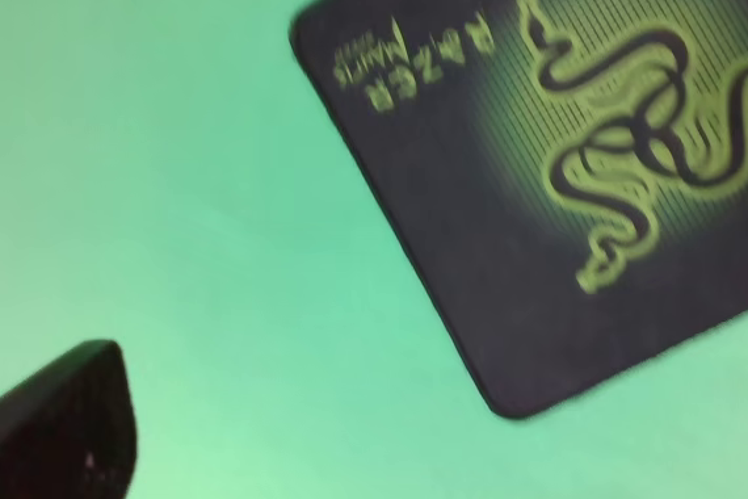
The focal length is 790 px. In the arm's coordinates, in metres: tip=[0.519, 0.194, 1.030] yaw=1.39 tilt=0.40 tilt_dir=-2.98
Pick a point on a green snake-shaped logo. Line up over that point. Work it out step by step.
Green snake-shaped logo: at (648, 142)
Spot straight below the gripper: (511, 236)
Gap right in the image ≈ 0.068 m
Gap up in the image ≈ 0.046 m
Image right, in the arm's axes = (cos(yaw), sin(yaw)) = (cos(1.39), sin(1.39)) = (0.180, 0.984)
Image up, in the arm's axes = (-sin(yaw), cos(yaw)) = (-0.984, 0.180)
Move = gap right × image right + gap up × image up = 0.068 × (0.180, 0.984) + 0.046 × (-0.984, 0.180) = (-0.033, 0.075) m
New position = tip + move = (0.519, 0.194) + (-0.033, 0.075) = (0.486, 0.269) m
Distance to move = √((-0.033)² + 0.075²) = 0.082 m
Lined up to begin with (within 0.02 m)? 0.082 ≥ 0.02, so no
